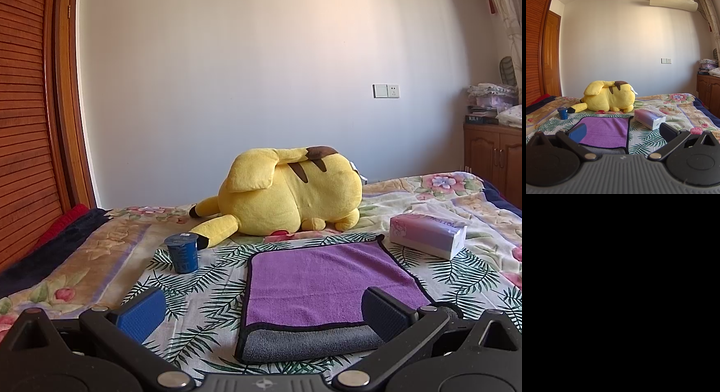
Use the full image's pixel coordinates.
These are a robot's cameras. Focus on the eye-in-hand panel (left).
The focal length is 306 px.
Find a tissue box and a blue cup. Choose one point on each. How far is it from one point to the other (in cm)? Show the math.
Tissue box: pixel (427, 234), depth ~ 54.3 cm
Blue cup: pixel (182, 253), depth ~ 56.2 cm
Gap across the image ~ 47.8 cm
Depth gap = 56.2 - 54.3 = 1.9 cm
Total distance = sqrt(gap across the image**2 + depth gap**2) = sqrt(47.8**2 + 1.9**2) = 47.8 cm
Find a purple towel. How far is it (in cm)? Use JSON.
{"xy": [324, 283], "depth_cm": 49.3}
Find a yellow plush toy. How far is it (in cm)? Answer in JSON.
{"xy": [291, 197], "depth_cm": 76.9}
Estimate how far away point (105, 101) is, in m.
1.628
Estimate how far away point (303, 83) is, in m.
1.629
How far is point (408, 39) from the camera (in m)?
1.513
